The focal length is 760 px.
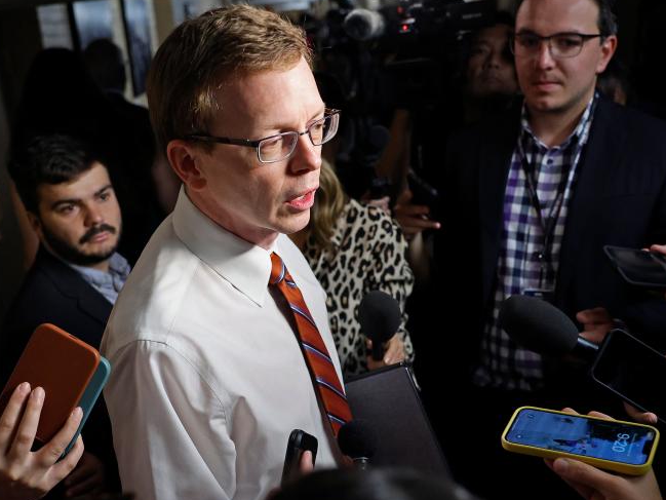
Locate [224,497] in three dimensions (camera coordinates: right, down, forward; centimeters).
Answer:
(-19, 43, 127)

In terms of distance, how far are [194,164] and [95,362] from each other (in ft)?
1.60

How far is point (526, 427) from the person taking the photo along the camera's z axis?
138cm

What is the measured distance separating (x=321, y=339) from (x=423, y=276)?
5.01 feet

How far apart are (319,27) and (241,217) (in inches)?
154

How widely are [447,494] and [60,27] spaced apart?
6.35 meters

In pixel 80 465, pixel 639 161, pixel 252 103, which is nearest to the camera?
pixel 252 103

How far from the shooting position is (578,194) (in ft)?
7.80

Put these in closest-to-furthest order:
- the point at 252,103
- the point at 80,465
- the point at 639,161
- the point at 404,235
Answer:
the point at 252,103 < the point at 80,465 < the point at 639,161 < the point at 404,235

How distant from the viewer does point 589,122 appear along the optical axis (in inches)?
97.2

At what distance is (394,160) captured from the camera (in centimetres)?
352

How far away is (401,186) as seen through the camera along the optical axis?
137 inches

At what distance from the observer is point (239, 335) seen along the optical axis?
4.77 ft

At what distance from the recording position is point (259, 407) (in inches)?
54.2

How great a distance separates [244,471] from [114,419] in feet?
0.85

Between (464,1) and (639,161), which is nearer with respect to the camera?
(639,161)

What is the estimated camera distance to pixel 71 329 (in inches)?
88.8

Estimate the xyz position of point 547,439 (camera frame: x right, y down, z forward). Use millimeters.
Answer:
(374, 334, 1341)

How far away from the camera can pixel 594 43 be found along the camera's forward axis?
2.46 meters

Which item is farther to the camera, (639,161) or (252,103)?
(639,161)

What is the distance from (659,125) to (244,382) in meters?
1.69

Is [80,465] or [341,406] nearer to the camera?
[341,406]

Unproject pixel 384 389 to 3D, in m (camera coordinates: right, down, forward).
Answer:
(0.11, 0.30, 1.64)
